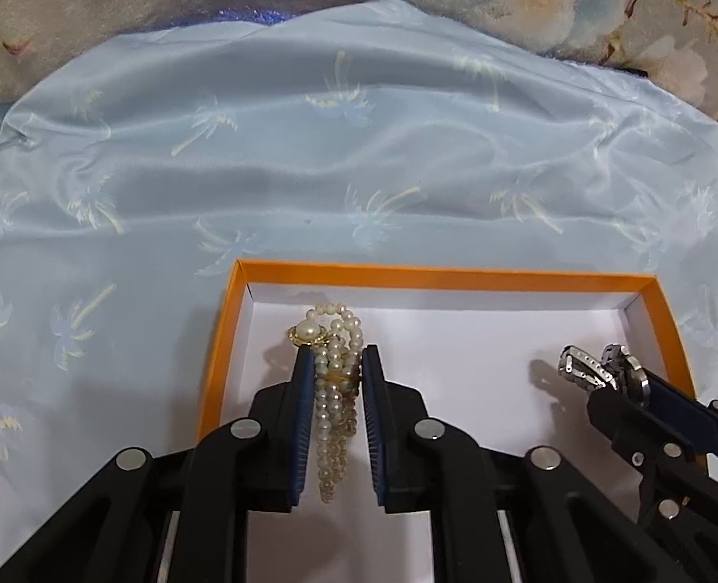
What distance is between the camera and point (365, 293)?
0.531ft

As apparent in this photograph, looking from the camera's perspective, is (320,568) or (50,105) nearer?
(320,568)

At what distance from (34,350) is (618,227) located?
0.356 m

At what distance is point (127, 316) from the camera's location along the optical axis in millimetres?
162

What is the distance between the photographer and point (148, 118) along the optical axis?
0.203 meters

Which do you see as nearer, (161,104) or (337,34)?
(337,34)

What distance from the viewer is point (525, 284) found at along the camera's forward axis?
0.158m

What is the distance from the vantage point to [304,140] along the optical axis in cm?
20.0

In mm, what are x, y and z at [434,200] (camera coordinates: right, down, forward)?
(43, -51, 206)

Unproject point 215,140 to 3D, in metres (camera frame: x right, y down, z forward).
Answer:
(-0.085, -0.089, 0.201)

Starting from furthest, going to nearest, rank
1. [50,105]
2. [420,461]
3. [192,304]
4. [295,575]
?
[50,105] → [192,304] → [295,575] → [420,461]

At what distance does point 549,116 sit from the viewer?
20.2 cm

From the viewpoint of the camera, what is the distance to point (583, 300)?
0.168m

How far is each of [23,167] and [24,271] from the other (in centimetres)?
9.0

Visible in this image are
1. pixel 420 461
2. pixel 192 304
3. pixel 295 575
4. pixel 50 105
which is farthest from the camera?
pixel 50 105

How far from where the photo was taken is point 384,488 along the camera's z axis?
65mm

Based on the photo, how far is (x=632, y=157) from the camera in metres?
0.215

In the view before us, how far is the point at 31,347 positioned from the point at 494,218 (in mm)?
270

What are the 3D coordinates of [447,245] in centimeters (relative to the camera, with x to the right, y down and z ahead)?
(4.8, -2.4, 20.0)

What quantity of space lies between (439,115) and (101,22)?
0.894 ft

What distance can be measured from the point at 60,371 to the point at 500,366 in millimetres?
210

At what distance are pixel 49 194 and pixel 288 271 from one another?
0.189 m

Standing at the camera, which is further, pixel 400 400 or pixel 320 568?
pixel 320 568
